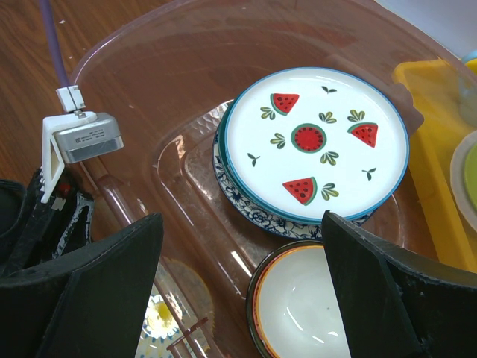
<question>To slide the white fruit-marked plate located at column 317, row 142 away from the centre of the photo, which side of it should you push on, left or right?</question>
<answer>Left</answer>
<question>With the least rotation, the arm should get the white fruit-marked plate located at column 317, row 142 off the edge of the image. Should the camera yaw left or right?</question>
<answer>Left</answer>
